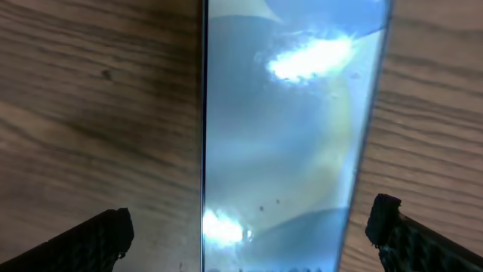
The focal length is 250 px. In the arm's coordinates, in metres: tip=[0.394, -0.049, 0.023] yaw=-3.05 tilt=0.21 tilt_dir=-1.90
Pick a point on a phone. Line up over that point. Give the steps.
Phone: pixel (292, 51)
Where the gripper would land: (235, 188)
Error right in the picture ≈ 0.025 m
Error up in the picture ≈ 0.066 m
Picture right, in the arm's axes = (cos(yaw), sin(yaw)) = (cos(-3.05), sin(-3.05)) = (-0.996, -0.091)
Picture up, in the arm's axes = (-sin(yaw), cos(yaw)) = (0.091, -0.996)
Move = error right × picture right + error up × picture up = 0.025 × (-0.996, -0.091) + 0.066 × (0.091, -0.996) = (-0.019, -0.068) m
Goal = tip + move = (0.394, -0.049) + (-0.019, -0.068) = (0.375, -0.117) m
Length of the move = √((-0.019)² + (-0.068)²) = 0.071 m
Lined up already (within 0.02 m)? 0.071 ≥ 0.02, so no
